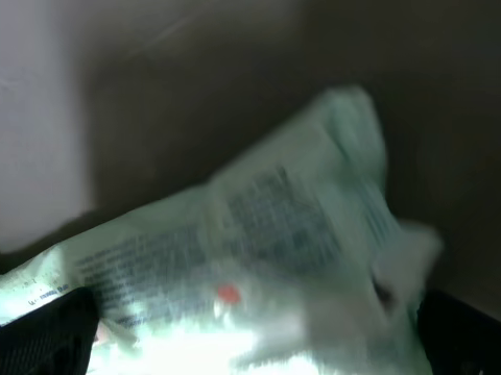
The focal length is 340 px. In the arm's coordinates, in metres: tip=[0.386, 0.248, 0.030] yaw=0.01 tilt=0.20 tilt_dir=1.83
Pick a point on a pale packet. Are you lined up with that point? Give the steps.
Pale packet: at (262, 233)
Going straight down, the gripper lands at: (251, 307)
Offset right in the image: about 0.003 m
Offset up in the image: about 0.023 m
Image right, in the arm's axes = (cos(yaw), sin(yaw)) = (cos(0.01), sin(0.01)) = (1.000, 0.010)
Image up, in the arm's axes = (-sin(yaw), cos(yaw)) = (-0.010, 1.000)
Move = offset right * image right + offset up * image up = 0.003 * (1.000, 0.010) + 0.023 * (-0.010, 1.000) = (0.003, 0.023) m
New position = tip + move = (0.386, 0.248) + (0.003, 0.023) = (0.389, 0.271) m
Distance to move = sqrt(0.003^2 + 0.023^2) = 0.023 m
Lined up (within 0.02 m)? 0.023 >= 0.02, so no
